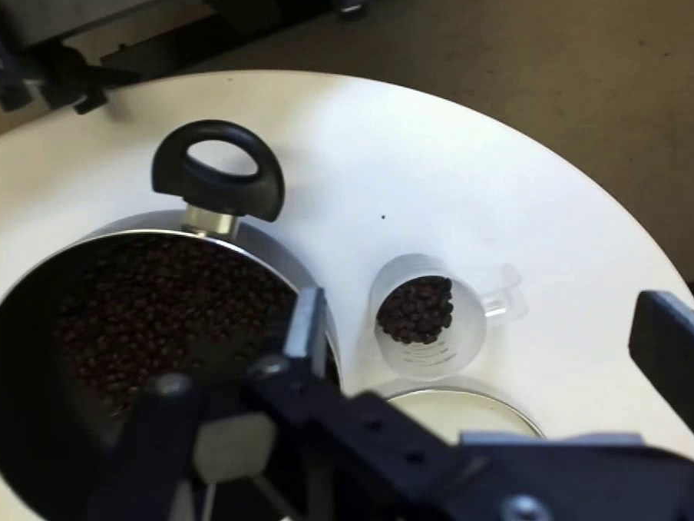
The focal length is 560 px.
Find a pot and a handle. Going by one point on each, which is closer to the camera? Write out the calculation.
Pot: at (47, 427), depth ~ 45.5 cm
Handle: at (235, 195), depth ~ 35.6 cm
Depths: 35.6 < 45.5
Answer: handle
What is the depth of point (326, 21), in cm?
124.0
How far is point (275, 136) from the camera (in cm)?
45.5
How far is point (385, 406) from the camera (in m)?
0.10
